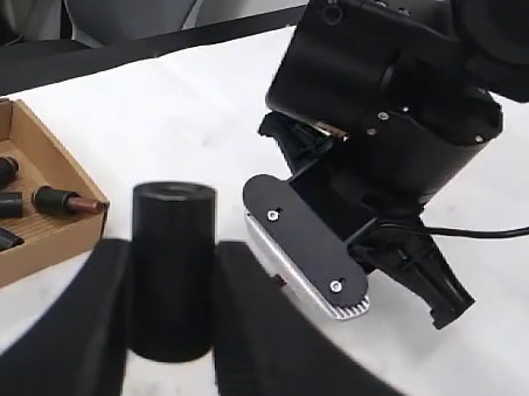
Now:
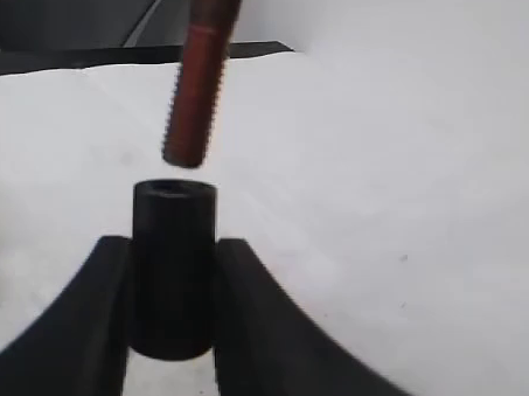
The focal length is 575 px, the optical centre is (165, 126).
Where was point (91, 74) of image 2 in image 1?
[166, 60]
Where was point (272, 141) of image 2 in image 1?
hidden
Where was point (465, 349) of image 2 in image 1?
[502, 286]
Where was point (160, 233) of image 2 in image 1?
moved
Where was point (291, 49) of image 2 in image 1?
hidden
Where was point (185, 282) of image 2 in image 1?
moved
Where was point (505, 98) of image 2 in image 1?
out of view
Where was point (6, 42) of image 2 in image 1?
[79, 19]
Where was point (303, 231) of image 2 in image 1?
hidden
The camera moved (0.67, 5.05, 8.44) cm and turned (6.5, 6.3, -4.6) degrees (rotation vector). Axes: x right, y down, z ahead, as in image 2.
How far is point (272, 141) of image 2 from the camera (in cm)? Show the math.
Match in image 1: hidden, so can't triangulate
Depth ≈ 55.4 cm
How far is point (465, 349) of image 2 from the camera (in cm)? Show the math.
Match in image 1: (502, 286)
Lens distortion: small
With the camera's turn undone = (502, 286) rotated by (-6.5, -6.3, 4.6) degrees = (417, 372)
Shift in x = 417 - 465 = -48 px
Pixels from centre = 417 - 165 = 252 px
Depth = (focal length * move right - pixels from centre * move ahead) / shift = (575 * 0.67 - 252 * 8.44) / (-48) = (385.25 - 2126.88) / (-48) = -1741.63 / (-48) = 36.3 cm
